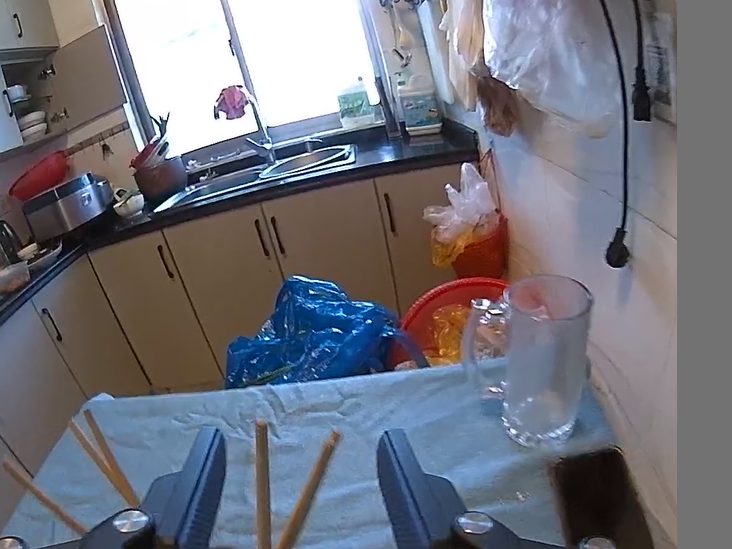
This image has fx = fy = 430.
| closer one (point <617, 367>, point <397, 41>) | point <617, 367> |
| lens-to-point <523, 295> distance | 37 centimetres |
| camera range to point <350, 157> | 145 centimetres |
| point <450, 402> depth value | 46 centimetres |
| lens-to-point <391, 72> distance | 160 centimetres |
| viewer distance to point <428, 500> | 9 centimetres |
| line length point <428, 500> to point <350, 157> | 144 centimetres |
